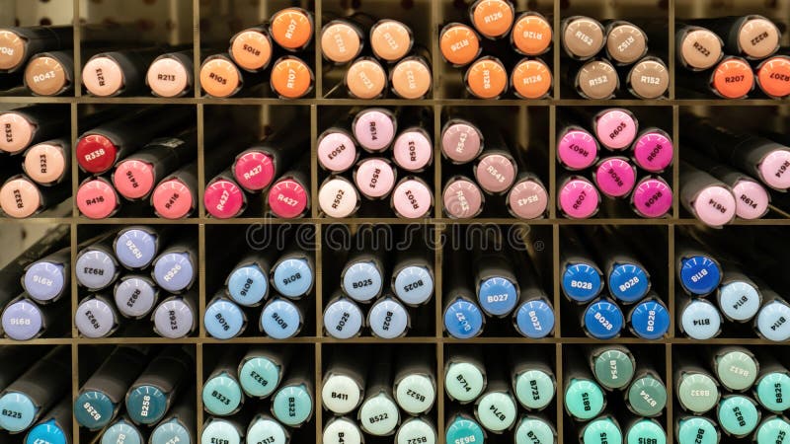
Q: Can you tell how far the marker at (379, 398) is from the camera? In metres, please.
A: around 0.433 m
